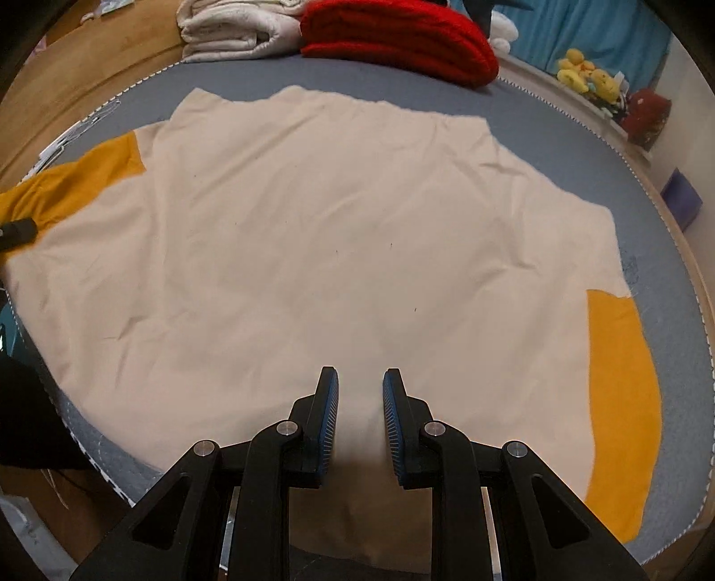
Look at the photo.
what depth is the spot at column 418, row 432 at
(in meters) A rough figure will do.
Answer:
Roughly 0.08 m from the viewpoint.
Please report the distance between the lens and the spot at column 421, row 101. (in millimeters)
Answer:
Somewhere near 399 mm.
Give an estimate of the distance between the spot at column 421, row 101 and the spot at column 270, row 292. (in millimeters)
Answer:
I get 470 mm.
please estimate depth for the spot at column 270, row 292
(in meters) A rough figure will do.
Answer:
The camera is 0.15 m from the spot at column 270, row 292.
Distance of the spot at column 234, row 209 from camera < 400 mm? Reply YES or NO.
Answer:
YES
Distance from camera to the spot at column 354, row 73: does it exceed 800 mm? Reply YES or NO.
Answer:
NO
